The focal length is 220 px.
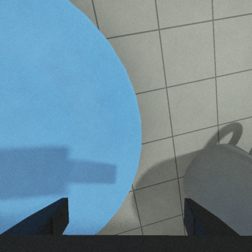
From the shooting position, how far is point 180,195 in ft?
0.786

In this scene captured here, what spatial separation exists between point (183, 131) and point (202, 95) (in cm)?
4.0

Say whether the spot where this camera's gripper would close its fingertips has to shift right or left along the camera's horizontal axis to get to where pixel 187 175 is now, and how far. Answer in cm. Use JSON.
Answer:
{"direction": "right", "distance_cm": 6.4}

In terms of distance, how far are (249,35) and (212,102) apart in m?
0.069

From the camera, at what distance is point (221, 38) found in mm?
192

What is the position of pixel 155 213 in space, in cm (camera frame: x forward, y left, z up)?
(24.2, -3.3, -9.8)

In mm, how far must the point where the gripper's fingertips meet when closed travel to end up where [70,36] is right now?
128

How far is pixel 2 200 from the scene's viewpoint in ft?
0.673

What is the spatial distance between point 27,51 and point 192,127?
0.518 ft

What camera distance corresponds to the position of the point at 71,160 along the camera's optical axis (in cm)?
20.3

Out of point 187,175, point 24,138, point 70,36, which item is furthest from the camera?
point 187,175

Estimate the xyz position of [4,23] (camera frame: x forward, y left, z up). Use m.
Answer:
(0.157, 0.084, 0.071)

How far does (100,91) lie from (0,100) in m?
0.078

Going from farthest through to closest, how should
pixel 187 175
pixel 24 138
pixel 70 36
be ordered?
pixel 187 175 → pixel 24 138 → pixel 70 36

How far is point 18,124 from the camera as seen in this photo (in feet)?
0.611

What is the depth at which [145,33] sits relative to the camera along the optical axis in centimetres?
18.2

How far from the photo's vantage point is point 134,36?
0.596ft

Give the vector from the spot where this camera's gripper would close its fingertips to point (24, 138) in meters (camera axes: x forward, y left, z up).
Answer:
(0.047, 0.086, 0.045)

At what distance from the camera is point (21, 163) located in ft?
0.647

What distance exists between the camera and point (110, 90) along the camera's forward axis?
178mm

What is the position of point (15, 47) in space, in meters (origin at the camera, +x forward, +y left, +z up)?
(0.166, 0.080, 0.058)

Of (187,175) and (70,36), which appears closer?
(70,36)

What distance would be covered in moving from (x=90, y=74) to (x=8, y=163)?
0.105 m

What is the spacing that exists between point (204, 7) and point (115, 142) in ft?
0.457

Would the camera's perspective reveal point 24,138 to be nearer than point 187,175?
Yes
